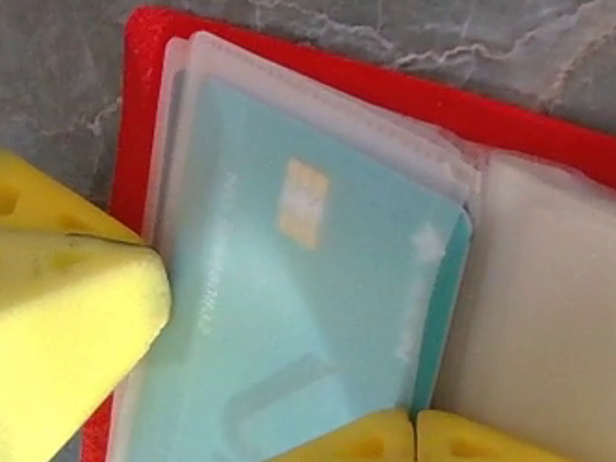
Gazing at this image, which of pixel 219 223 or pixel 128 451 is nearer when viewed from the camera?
pixel 219 223

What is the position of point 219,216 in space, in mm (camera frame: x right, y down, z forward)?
(-13, -2, 114)

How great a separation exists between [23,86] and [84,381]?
0.077m

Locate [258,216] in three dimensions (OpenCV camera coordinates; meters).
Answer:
(-0.007, -0.002, 0.107)

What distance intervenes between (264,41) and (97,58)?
0.156 feet

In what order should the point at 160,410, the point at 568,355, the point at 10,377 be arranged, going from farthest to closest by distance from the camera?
1. the point at 160,410
2. the point at 10,377
3. the point at 568,355

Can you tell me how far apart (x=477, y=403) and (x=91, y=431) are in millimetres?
96

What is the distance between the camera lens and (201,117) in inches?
4.50

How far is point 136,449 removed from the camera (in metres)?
0.141

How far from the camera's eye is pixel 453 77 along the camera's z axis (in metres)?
0.089

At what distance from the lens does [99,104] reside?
0.145 m

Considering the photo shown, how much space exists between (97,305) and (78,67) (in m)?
0.056

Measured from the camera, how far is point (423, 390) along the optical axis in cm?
9.1

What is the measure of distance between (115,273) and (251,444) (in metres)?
0.033

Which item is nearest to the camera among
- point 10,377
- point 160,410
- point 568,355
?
point 568,355

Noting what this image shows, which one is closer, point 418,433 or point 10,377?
point 418,433

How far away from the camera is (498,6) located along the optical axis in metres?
0.083

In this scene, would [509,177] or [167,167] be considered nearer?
[509,177]

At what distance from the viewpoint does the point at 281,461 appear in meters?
0.079

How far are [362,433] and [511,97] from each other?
4.3cm

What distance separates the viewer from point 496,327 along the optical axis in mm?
84

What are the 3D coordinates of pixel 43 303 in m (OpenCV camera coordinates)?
(-0.036, 0.010, 0.106)

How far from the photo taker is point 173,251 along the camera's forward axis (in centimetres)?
12.4
